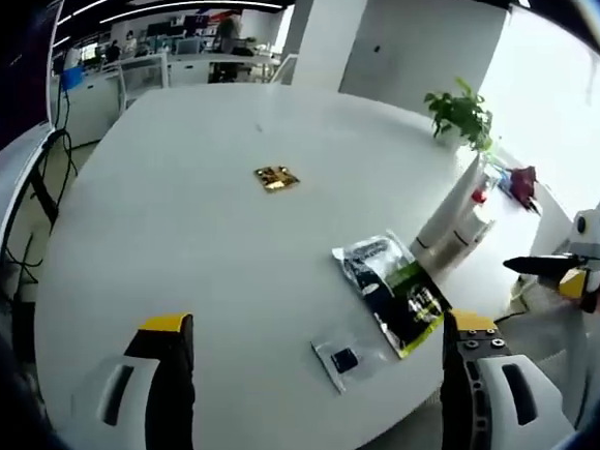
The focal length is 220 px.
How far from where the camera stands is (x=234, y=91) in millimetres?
748

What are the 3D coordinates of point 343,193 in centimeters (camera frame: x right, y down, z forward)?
(7.6, -5.4, 37.3)

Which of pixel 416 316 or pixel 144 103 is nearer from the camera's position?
pixel 416 316

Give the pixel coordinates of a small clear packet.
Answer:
[342, 360]

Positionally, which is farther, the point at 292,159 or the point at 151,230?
the point at 292,159

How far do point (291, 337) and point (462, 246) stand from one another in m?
0.230

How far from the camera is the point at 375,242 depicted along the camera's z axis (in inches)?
11.83

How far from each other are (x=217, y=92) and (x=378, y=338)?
92.4 centimetres

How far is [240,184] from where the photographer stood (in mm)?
341

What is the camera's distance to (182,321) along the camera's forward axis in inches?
3.46

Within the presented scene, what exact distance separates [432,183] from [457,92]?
235.0 cm

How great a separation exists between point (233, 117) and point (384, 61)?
9.953ft

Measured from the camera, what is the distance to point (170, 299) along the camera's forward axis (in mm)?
194

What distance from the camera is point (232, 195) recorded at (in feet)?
1.049

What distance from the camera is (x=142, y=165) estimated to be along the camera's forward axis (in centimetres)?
33.2

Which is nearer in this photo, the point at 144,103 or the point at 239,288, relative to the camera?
the point at 239,288

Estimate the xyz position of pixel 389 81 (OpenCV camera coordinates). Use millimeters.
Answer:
(1227, -2022, 2401)

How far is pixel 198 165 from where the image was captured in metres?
0.358
